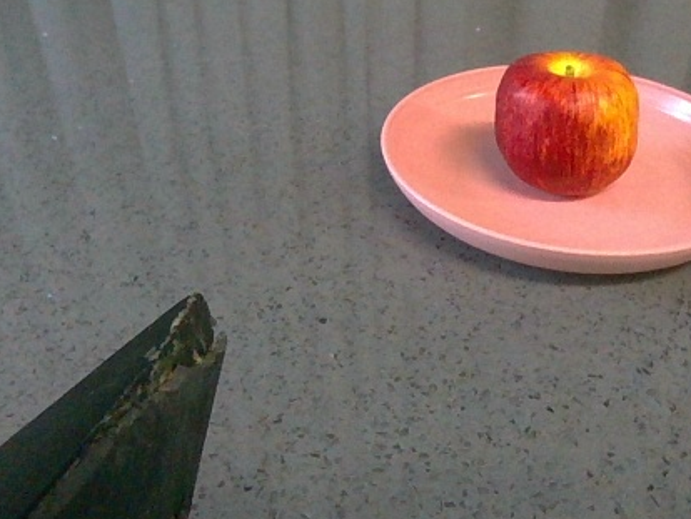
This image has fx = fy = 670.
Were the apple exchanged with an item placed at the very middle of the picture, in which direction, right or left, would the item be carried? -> right
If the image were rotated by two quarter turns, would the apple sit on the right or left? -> left
